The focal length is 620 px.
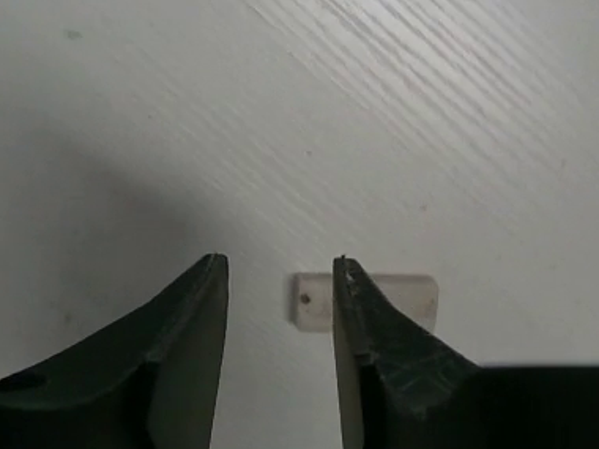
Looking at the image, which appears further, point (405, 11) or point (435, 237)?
point (435, 237)

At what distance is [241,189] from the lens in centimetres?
23.0

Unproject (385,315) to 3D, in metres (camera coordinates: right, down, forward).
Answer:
(0.014, 0.015, 0.103)

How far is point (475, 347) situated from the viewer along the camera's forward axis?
0.258 meters

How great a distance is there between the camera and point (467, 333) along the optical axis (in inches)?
10.05

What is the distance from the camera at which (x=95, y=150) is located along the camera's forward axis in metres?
0.221

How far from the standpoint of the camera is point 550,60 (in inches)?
9.05

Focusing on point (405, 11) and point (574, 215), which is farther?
point (574, 215)

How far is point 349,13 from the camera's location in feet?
0.715

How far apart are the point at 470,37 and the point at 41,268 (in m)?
0.180

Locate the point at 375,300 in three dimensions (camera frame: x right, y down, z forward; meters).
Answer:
(0.014, 0.014, 0.112)

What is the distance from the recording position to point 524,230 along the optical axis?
0.808ft

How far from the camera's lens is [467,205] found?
241mm

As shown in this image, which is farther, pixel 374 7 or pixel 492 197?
pixel 492 197

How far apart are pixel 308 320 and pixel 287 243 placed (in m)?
0.032

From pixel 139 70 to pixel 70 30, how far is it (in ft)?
0.087

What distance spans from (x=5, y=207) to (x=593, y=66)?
225mm

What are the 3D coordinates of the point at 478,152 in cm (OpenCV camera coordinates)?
(6.9, -2.8, 23.6)

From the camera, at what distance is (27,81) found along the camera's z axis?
213mm

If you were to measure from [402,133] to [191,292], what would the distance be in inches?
5.08

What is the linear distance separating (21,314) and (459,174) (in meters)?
0.175
